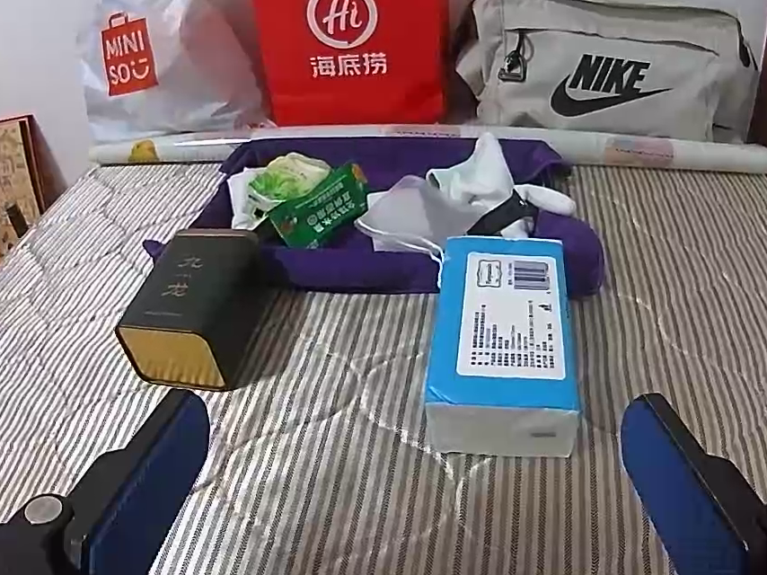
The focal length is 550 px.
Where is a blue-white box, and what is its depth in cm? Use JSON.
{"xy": [504, 335], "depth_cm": 33.4}
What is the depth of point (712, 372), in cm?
37.0
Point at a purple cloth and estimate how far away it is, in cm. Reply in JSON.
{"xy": [334, 262], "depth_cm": 44.4}
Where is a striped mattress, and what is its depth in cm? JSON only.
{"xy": [405, 532], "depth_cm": 29.4}
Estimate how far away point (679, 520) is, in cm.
8.2
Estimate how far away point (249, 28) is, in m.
0.672
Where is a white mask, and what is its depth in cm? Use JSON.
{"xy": [405, 208], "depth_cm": 49.2}
